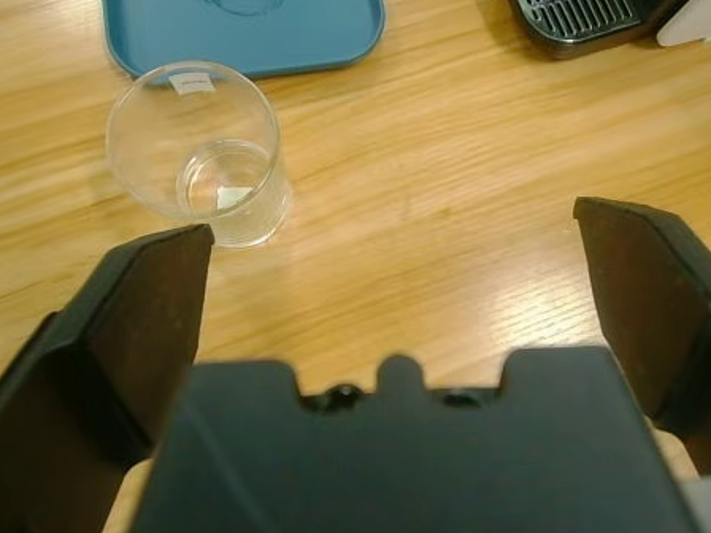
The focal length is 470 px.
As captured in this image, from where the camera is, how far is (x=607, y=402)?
5.0cm

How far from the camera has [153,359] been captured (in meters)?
0.093

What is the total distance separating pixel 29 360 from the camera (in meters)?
0.072

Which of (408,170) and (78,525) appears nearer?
(78,525)

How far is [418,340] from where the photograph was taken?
0.279m

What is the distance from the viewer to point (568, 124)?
0.304m

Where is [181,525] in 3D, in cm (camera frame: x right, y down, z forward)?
(-1.6, 2.3, 4.4)

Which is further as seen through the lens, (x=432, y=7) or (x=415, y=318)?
(x=432, y=7)

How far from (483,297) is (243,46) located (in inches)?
8.58

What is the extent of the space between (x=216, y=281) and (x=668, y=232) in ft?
0.794

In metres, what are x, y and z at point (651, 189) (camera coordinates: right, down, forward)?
(0.196, -0.051, 0.299)

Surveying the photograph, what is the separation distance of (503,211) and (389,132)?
8.9 centimetres

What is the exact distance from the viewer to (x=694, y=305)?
2.86 inches

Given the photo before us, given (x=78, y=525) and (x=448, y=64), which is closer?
(x=78, y=525)

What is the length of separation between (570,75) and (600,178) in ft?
0.244

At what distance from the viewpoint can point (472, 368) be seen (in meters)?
0.278

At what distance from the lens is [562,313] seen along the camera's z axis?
0.284 metres

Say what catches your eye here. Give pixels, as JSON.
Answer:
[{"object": "clear glass cup", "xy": [197, 172]}]
